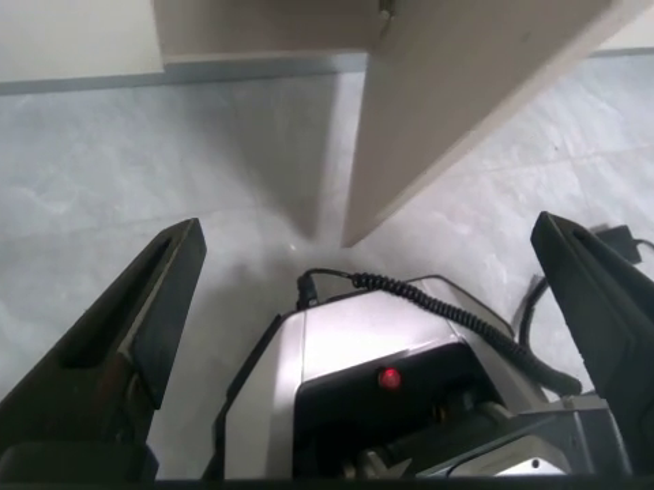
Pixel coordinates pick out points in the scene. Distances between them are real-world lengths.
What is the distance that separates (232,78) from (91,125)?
0.27 metres

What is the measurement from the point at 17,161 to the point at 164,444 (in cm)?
53.7

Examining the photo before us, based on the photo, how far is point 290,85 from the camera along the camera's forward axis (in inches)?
36.45

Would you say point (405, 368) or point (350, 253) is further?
point (350, 253)

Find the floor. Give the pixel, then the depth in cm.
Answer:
(40, 177), 76.3 cm

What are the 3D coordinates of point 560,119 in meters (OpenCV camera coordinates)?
(0.594, -0.320, 1.104)

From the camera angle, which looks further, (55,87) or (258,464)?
(55,87)

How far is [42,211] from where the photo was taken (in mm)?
752

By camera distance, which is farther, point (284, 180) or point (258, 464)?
point (284, 180)

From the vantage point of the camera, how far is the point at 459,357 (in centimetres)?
61.0

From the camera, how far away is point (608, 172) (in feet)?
3.59

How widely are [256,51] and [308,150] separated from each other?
8.60 inches

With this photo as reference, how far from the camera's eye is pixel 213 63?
2.512 ft

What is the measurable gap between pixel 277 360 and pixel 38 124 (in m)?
0.61

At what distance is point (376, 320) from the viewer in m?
0.59

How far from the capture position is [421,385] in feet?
1.93

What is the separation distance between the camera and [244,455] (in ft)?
1.73

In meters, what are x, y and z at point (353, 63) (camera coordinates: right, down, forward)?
(0.055, -0.370, 0.903)
